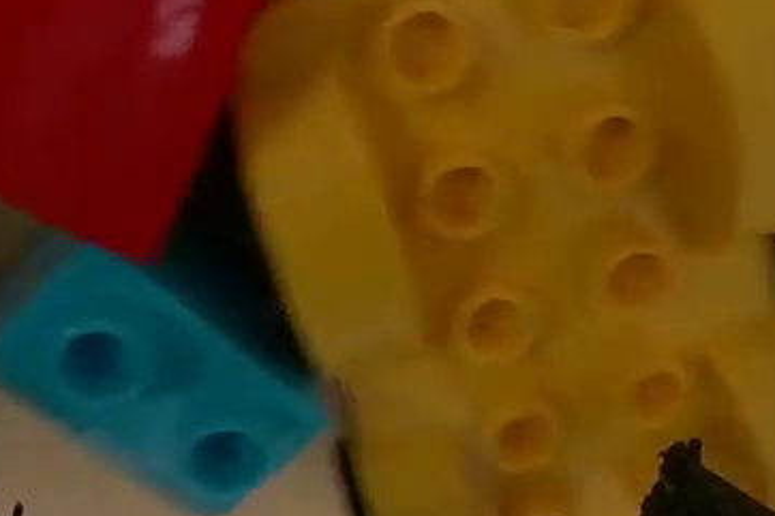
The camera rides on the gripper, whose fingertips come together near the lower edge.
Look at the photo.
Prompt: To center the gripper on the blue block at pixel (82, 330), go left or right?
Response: Left.

